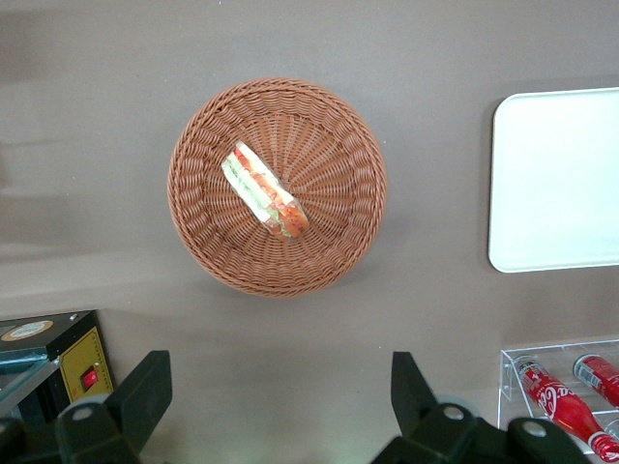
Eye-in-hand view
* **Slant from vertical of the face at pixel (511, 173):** 90°
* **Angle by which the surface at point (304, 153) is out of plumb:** 89°
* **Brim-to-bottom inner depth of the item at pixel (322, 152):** 4.8 cm
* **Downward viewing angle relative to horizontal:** 78°
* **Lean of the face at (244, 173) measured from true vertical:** 38°
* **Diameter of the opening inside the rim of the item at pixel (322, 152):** 27.4 cm
